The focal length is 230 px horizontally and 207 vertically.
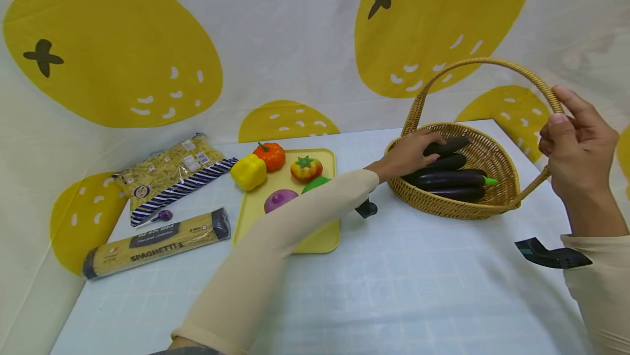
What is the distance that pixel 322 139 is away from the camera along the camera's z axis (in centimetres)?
67.5

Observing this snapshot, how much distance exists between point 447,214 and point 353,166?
240mm

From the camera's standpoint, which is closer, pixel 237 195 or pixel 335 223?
pixel 335 223

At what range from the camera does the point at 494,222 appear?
46.4 centimetres

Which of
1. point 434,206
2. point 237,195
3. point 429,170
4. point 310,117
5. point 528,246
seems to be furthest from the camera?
point 310,117

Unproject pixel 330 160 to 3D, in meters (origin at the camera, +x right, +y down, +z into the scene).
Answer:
(0.038, -0.047, 0.591)

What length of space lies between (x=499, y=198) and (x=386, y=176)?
280mm

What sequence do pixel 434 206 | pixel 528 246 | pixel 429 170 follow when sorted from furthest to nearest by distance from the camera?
pixel 429 170
pixel 434 206
pixel 528 246

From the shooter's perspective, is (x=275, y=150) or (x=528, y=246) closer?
(x=528, y=246)

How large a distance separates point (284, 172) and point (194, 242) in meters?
0.263

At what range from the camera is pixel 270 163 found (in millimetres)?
563

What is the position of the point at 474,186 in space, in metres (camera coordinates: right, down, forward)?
(0.322, 0.023, 0.464)

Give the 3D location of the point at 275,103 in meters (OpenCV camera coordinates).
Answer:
(-0.105, -0.209, 0.590)

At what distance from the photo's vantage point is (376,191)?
21.20 inches

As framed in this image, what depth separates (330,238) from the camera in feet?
1.501

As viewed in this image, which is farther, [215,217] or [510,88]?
[510,88]

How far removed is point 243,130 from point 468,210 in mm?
586

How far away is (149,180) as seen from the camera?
552mm

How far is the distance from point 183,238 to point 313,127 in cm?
43.5

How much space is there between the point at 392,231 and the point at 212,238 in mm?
372

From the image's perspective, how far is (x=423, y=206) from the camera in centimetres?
47.6

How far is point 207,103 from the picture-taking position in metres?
0.583

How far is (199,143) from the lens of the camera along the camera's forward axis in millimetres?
613
